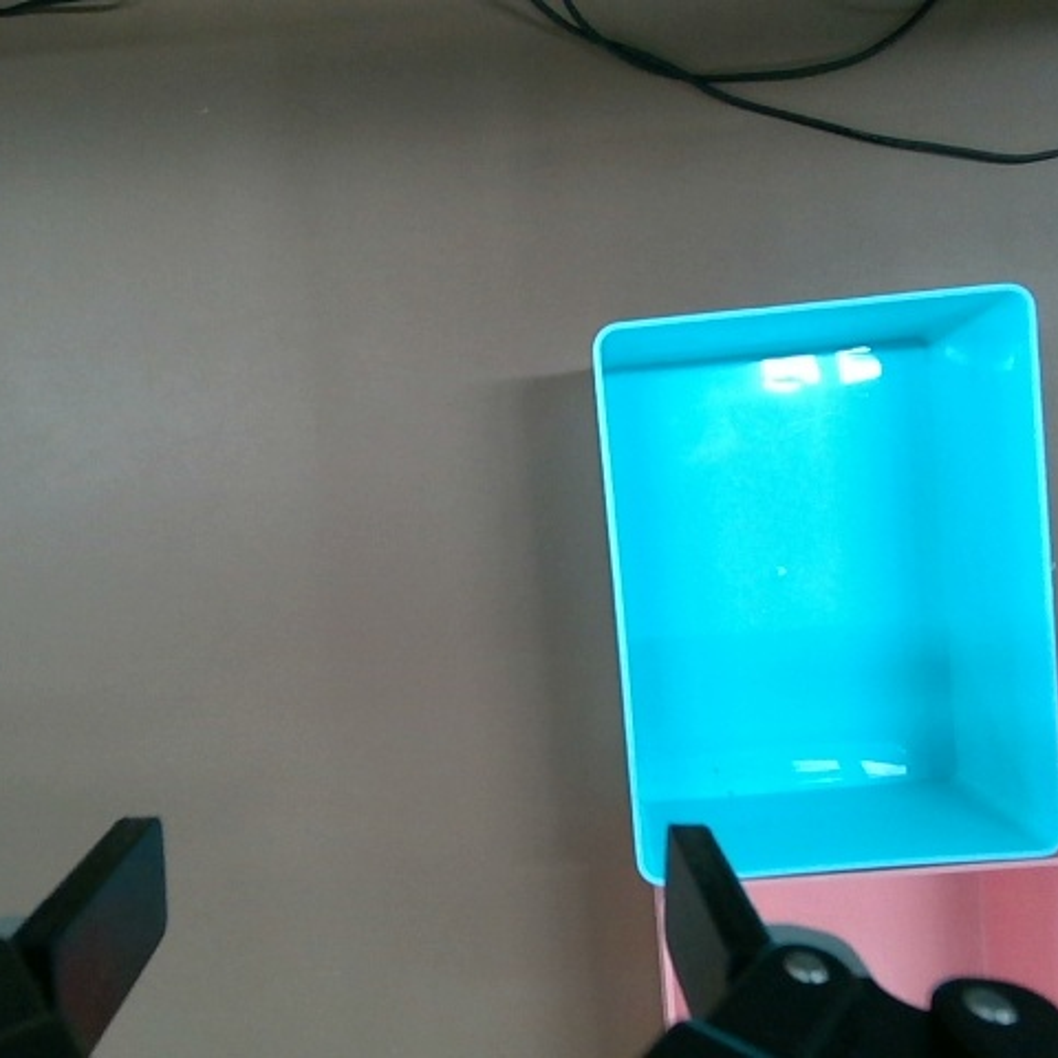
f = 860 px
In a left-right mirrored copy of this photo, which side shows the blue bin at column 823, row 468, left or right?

left

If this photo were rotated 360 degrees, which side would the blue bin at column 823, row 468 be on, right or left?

right

